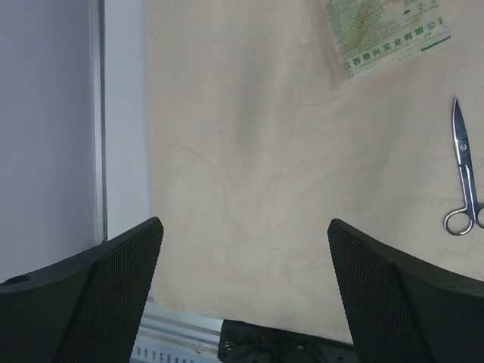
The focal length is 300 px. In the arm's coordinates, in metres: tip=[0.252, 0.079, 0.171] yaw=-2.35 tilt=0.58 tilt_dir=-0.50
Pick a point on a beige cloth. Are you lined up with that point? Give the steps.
Beige cloth: at (265, 153)
Going straight down, the gripper lands at: (273, 158)
Error right in the picture ≈ -0.010 m
Error up in the picture ≈ 0.004 m
Picture right, in the arm's axes = (cos(yaw), sin(yaw)) = (cos(-2.35), sin(-2.35)) = (-0.703, -0.711)
Picture up, in the arm's axes = (-sin(yaw), cos(yaw)) = (0.711, -0.703)
Move = error right × picture right + error up × picture up = -0.010 × (-0.703, -0.711) + 0.004 × (0.711, -0.703) = (0.010, 0.004) m
Goal = tip + move = (0.252, 0.079) + (0.010, 0.004) = (0.262, 0.083) m
Length of the move = √(0.010² + 0.004²) = 0.011 m
Lined up (within 0.02 m)? 0.011 < 0.02, so yes
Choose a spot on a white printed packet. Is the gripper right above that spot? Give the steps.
White printed packet: at (376, 32)
Going straight down, the gripper lands at: (273, 158)
Error right in the picture ≈ 0.077 m
Error up in the picture ≈ 0.108 m
Picture right, in the arm's axes = (cos(yaw), sin(yaw)) = (cos(-2.35), sin(-2.35)) = (-0.703, -0.711)
Picture up, in the arm's axes = (-sin(yaw), cos(yaw)) = (0.711, -0.703)
Move = error right × picture right + error up × picture up = 0.077 × (-0.703, -0.711) + 0.108 × (0.711, -0.703) = (0.023, -0.131) m
Goal = tip + move = (0.252, 0.079) + (0.023, -0.131) = (0.275, -0.052) m
Length of the move = √(0.023² + (-0.131)²) = 0.133 m
Lined up (within 0.02 m)? 0.133 ≥ 0.02, so no
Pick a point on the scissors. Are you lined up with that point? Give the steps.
Scissors: at (471, 208)
Going straight down, the gripper lands at: (273, 158)
Error right in the picture ≈ 0.191 m
Error up in the picture ≈ -0.041 m
Picture right, in the arm's axes = (cos(yaw), sin(yaw)) = (cos(-2.35), sin(-2.35)) = (-0.703, -0.711)
Picture up, in the arm's axes = (-sin(yaw), cos(yaw)) = (0.711, -0.703)
Move = error right × picture right + error up × picture up = 0.191 × (-0.703, -0.711) + (-0.041) × (0.711, -0.703) = (-0.163, -0.107) m
Goal = tip + move = (0.252, 0.079) + (-0.163, -0.107) = (0.089, -0.028) m
Length of the move = √((-0.163)² + (-0.107)²) = 0.195 m
Lined up (within 0.02 m)? 0.195 ≥ 0.02, so no
